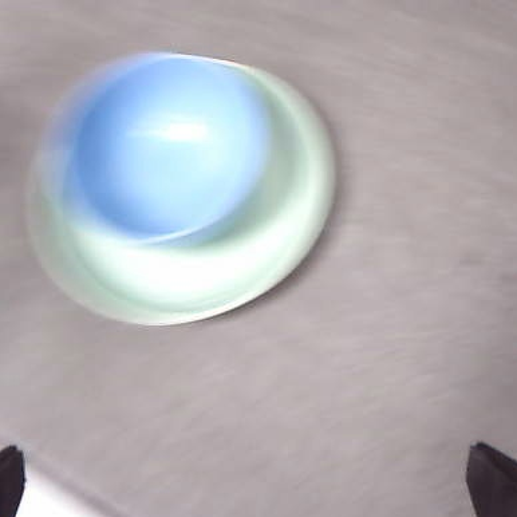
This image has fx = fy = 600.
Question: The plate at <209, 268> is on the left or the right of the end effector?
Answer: That's left.

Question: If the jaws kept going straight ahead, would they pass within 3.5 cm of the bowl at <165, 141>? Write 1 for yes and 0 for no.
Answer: 0

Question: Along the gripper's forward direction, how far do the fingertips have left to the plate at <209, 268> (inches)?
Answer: Close to 11.4 in.

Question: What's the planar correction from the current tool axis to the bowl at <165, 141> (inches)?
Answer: Shift 2.2 in left and 1.4 in up.

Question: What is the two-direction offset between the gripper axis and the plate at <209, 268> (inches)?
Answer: Shift 1.0 in left and 1.7 in down.

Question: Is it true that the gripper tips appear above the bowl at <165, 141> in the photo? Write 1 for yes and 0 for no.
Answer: 0.

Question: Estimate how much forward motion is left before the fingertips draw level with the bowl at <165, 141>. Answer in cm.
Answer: About 34.1 cm.

